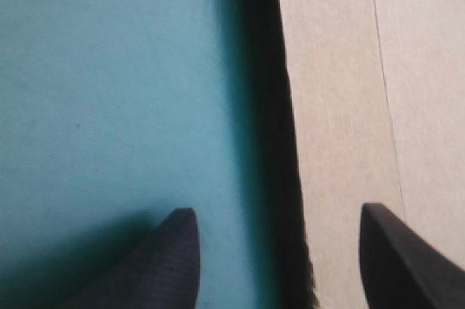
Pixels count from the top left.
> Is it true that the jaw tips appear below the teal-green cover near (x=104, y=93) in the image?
Yes
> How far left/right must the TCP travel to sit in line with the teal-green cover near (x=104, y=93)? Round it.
Left: 2 inches
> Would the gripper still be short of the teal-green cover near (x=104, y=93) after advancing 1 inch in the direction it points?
No
